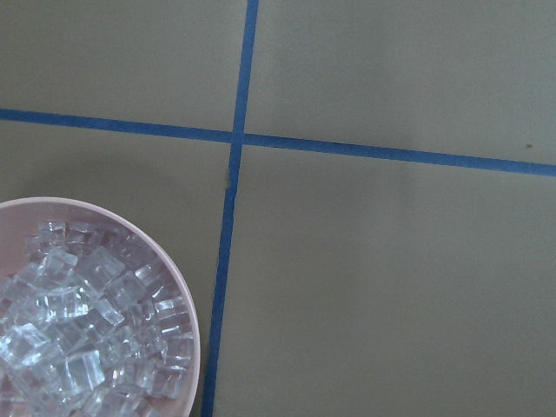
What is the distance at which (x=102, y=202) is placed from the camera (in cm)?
35.1

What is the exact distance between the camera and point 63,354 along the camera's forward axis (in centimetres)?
29.0

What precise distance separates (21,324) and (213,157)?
194 millimetres

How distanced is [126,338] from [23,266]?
0.11m

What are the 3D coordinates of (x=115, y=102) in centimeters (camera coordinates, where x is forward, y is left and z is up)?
(35.6, 14.5, 9.3)

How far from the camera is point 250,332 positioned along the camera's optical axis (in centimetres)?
34.6

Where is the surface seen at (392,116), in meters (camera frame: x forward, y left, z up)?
(0.358, -0.101, 0.081)

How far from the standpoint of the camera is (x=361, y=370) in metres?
0.34

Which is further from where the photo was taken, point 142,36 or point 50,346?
point 142,36

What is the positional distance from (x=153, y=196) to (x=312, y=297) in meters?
0.16

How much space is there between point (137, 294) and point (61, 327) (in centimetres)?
5.8

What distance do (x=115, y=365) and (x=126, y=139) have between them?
186mm

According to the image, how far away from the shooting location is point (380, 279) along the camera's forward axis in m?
0.35

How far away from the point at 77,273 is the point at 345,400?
0.24 metres

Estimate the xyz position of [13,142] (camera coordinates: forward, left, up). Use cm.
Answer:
(35.3, 23.4, 5.8)

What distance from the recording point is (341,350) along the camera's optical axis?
1.135 ft

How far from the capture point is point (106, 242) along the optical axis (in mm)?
303

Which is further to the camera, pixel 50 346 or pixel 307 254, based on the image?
pixel 307 254

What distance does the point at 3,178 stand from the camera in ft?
1.15

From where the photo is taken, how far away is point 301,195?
353 mm
